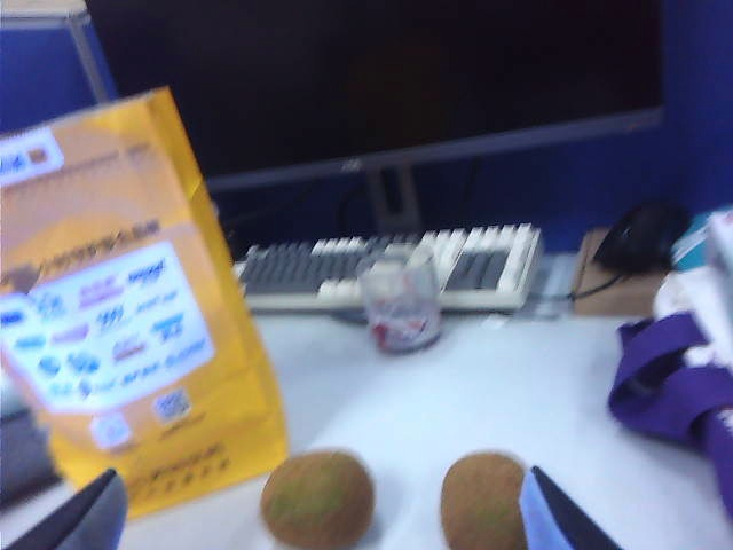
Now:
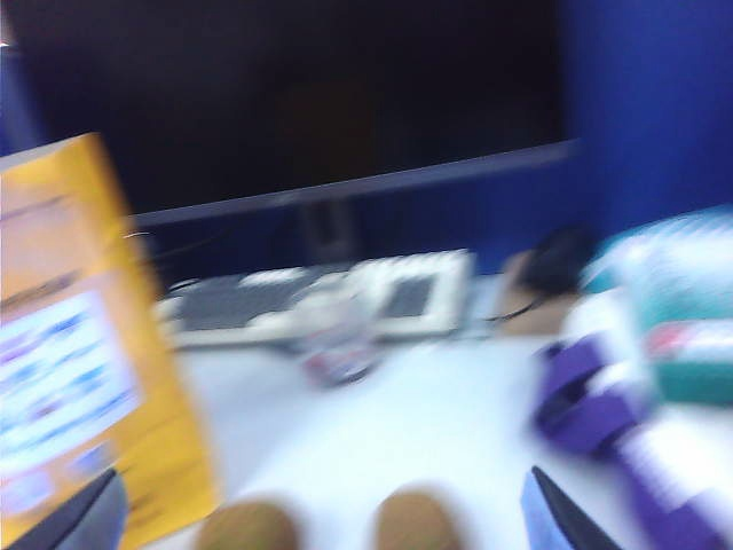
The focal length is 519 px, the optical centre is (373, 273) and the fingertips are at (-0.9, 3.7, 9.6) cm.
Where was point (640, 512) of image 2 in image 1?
[724, 500]
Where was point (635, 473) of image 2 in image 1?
[719, 461]
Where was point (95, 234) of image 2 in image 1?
[174, 185]
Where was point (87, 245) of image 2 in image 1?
[168, 195]
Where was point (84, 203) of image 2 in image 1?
[161, 155]
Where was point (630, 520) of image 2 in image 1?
[714, 508]
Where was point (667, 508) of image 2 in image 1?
out of view
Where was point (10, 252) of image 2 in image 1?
[89, 199]
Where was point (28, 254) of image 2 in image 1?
[109, 201]
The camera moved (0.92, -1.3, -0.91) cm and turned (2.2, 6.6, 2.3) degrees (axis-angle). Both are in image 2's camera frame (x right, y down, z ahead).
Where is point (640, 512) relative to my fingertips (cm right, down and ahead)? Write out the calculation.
Match in image 1: (724, 500)
Lens distortion: small, but the point shifts too little to triangulate reliably
Depth by eye: about 28.2 cm
Right of the camera = (x - centre x) * depth / focal length = (640 - 373) * 28.2 / 519 = 14.5 cm
Down from the camera = (y - centre y) * depth / focal length = (512 - 273) * 28.2 / 519 = 13.0 cm
From the fingertips = (right, down, depth) - fingertips = (14.5, 13.0, 28.2) - (-0.9, 3.7, 9.6) = (15.4, 9.3, 18.6) cm
Between the fingers? no
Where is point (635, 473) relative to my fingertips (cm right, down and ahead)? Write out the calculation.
Match in image 1: (719, 461)
Lens distortion: small, but the point shifts too little to triangulate reliably
Depth by eye: about 29.3 cm
Right of the camera = (x - centre x) * depth / focal length = (635 - 373) * 29.3 / 519 = 14.8 cm
Down from the camera = (y - centre y) * depth / focal length = (473 - 273) * 29.3 / 519 = 11.3 cm
From the fingertips = (right, down, depth) - fingertips = (14.8, 11.3, 29.3) - (-0.9, 3.7, 9.6) = (15.7, 7.6, 19.7) cm
Between the fingers? no
